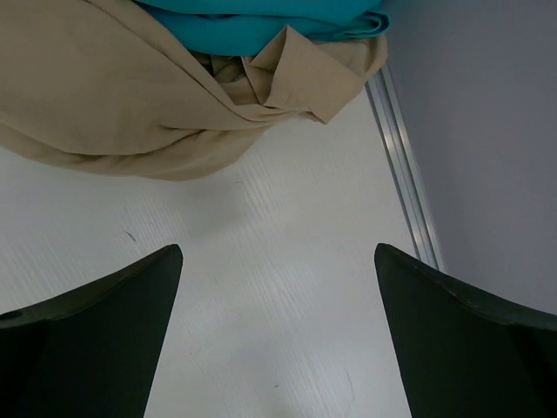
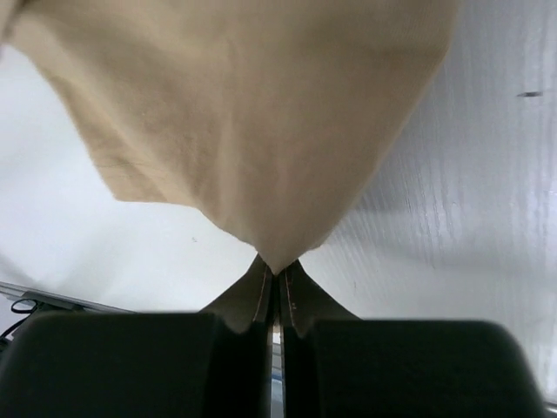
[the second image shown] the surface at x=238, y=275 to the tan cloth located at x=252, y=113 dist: 12.9 centimeters
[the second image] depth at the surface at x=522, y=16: 8.4 centimeters
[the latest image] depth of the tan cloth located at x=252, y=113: 13.6 centimeters
